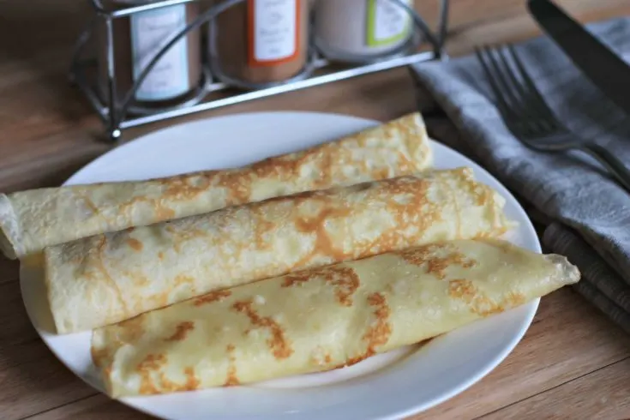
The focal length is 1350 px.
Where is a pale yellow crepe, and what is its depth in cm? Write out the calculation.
Location: (321, 315)
Opposite edges: (95, 363), (575, 267)
Apparent size = sqrt((575 - 95)^2 + (363 - 267)^2) = 490 px
Actual size: about 20.6 cm
Depth = focal length * actual size / apparent size = 1350 * 20.6 / 490 = 56.8 cm
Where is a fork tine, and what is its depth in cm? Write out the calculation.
Location: (533, 89)
Opposite edges: (508, 45), (555, 126)
Apparent size = sqrt((555 - 508)^2 + (126 - 45)^2) = 94 px
Actual size: about 5.1 cm
Depth = focal length * actual size / apparent size = 1350 * 5.1 / 94 = 73.2 cm
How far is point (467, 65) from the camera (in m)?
0.785
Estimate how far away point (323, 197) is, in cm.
61.9
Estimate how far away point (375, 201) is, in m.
0.621
